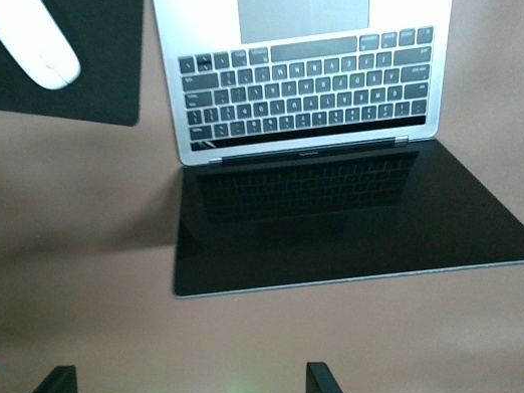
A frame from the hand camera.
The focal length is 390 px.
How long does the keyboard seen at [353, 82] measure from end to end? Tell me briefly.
The estimate for the length of the keyboard seen at [353, 82] is 27.3 cm.
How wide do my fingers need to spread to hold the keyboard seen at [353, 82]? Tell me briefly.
The width of the keyboard seen at [353, 82] is 10.1 cm.
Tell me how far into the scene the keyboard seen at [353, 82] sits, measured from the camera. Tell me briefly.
In camera coordinates, the keyboard seen at [353, 82] has a depth of 43.1 cm.
